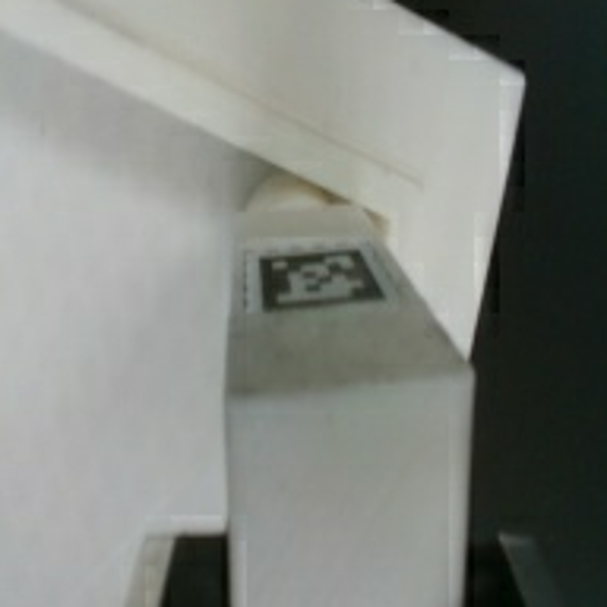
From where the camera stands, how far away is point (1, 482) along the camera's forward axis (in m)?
0.150

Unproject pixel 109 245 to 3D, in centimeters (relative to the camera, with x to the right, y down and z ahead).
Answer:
(-5.5, -0.9, 14.2)

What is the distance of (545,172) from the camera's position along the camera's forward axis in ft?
0.504

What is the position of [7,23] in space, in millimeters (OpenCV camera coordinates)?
(-64, -34, 109)

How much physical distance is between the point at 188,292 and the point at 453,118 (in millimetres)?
78

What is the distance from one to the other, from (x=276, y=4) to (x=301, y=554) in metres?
0.075

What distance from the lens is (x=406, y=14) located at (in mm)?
116

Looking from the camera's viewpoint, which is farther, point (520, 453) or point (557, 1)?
point (520, 453)

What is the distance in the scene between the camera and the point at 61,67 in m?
0.134

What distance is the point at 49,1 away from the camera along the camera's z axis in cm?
10.9

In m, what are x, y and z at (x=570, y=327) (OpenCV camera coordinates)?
(0.087, 0.004, 0.163)

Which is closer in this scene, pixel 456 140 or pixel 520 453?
pixel 456 140

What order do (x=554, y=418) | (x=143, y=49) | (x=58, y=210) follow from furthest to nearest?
(x=554, y=418) > (x=58, y=210) > (x=143, y=49)

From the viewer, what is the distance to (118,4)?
110 millimetres

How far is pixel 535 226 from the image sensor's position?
156 mm

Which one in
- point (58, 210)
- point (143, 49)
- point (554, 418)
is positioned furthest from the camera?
point (554, 418)

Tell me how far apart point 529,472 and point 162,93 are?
5.33 inches

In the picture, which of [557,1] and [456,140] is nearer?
[456,140]

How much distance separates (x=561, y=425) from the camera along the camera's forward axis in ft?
0.550

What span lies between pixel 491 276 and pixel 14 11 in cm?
13.5

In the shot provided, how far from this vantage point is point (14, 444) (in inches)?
5.85

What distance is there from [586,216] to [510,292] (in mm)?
27

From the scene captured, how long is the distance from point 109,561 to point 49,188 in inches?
2.63
